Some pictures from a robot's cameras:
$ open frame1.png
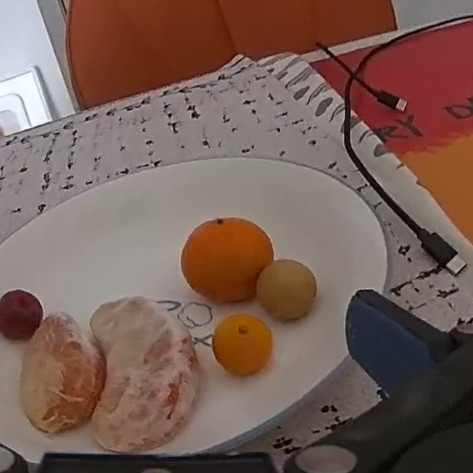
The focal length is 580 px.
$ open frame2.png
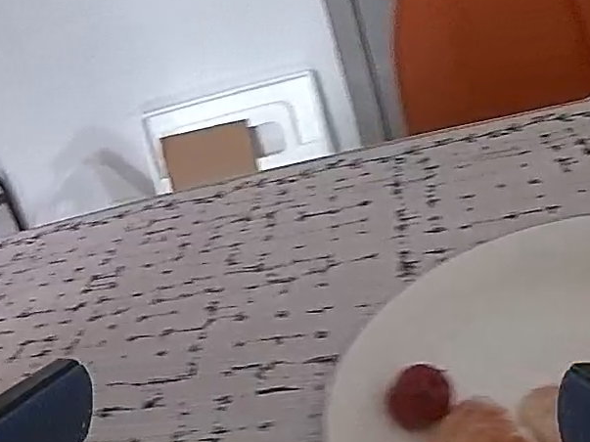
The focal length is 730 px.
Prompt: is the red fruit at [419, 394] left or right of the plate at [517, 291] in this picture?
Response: left

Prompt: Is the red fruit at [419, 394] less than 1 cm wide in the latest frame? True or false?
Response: false

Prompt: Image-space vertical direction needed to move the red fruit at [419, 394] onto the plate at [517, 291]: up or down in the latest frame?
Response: up

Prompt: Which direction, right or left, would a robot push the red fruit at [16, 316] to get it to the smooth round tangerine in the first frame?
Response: right

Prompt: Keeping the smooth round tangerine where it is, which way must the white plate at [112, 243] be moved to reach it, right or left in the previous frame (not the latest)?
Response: right

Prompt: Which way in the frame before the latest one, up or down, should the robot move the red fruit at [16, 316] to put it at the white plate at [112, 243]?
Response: up

